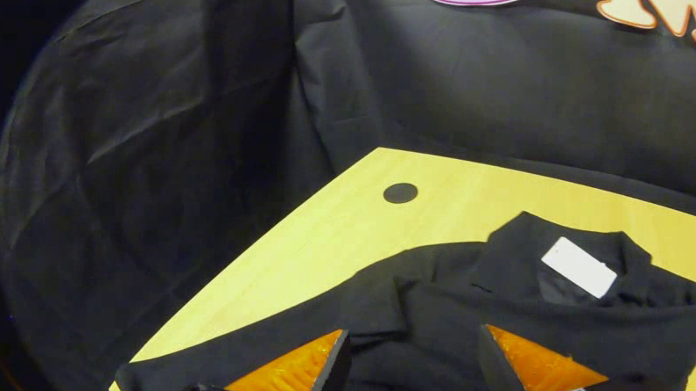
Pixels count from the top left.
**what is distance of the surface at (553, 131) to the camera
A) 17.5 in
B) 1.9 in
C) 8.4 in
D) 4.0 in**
A

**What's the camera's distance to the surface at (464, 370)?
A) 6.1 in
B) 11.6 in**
A

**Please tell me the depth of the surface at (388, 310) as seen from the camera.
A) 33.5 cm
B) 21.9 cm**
B

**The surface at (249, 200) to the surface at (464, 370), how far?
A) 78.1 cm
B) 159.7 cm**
A

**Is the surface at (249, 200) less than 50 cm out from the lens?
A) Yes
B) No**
B

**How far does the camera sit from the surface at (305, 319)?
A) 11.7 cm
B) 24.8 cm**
B

